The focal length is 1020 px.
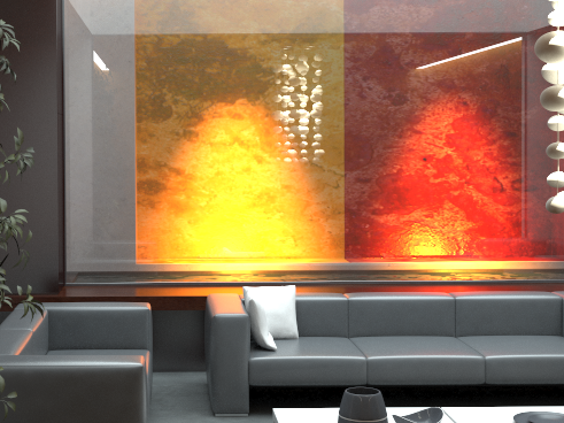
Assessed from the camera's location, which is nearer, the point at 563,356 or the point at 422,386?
the point at 563,356

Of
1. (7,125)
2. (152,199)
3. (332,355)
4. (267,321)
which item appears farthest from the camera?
(152,199)

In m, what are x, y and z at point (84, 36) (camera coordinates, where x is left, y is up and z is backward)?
(1.59, 1.41, -8.04)

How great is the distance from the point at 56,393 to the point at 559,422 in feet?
9.46

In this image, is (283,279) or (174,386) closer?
(174,386)

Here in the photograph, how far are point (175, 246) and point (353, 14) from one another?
7.75ft

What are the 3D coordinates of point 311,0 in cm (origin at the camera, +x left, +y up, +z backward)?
(-24, 170, -823)

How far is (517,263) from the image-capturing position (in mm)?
8556

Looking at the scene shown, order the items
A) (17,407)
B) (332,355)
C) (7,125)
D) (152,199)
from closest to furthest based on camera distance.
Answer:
1. (17,407)
2. (332,355)
3. (7,125)
4. (152,199)

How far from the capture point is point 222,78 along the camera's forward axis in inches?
322

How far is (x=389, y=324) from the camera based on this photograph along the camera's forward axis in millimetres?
7346

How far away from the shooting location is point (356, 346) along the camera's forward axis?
704 centimetres

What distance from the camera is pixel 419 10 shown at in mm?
8327

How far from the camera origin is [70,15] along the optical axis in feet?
26.3

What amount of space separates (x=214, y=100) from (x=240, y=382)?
8.46 ft

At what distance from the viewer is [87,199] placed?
813cm

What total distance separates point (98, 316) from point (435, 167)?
317 centimetres

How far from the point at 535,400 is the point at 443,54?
112 inches

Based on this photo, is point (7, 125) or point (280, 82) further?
point (280, 82)

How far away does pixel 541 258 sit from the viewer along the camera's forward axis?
8578 mm

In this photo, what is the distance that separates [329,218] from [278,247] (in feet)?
1.54

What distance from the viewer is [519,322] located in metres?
7.45

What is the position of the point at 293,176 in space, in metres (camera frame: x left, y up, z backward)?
(-0.09, 0.29, -8.31)
